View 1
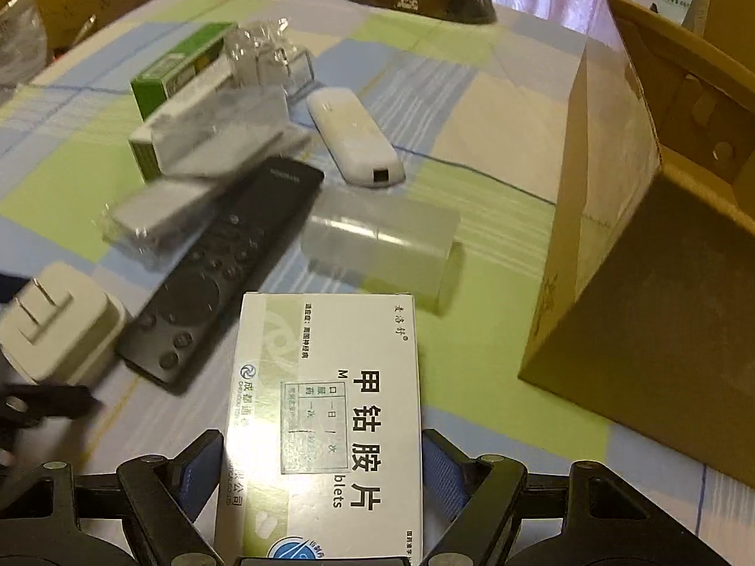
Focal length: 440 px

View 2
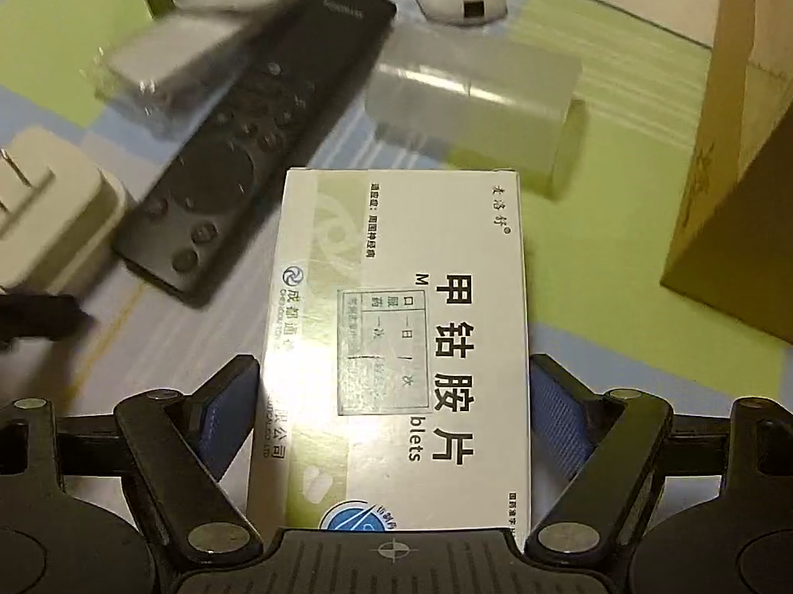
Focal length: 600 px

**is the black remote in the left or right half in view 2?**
left

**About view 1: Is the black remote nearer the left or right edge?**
left

